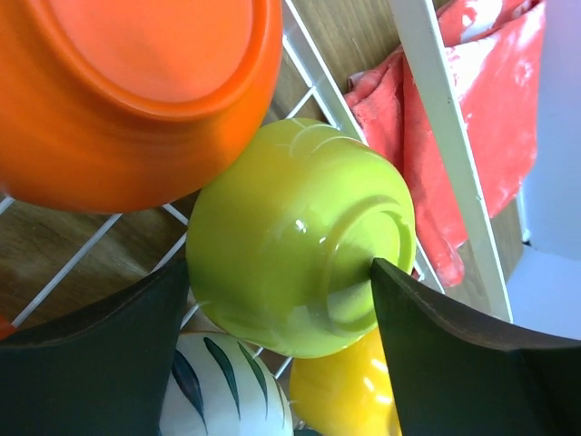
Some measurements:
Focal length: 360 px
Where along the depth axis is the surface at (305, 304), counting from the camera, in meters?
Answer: Measured from the camera, the surface at (305, 304) is 0.131 m away.
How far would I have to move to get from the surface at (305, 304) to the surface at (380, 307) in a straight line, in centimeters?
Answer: The estimated distance from the surface at (380, 307) to the surface at (305, 304) is 2.8 cm.
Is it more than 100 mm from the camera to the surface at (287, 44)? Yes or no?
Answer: Yes.
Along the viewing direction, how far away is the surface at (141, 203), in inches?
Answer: In this image, the depth of the surface at (141, 203) is roughly 4.2 in.
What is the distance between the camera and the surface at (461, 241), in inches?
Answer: The distance from the camera to the surface at (461, 241) is 12.7 in.
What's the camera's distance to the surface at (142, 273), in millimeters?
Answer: In camera coordinates, the surface at (142, 273) has a depth of 185 mm.
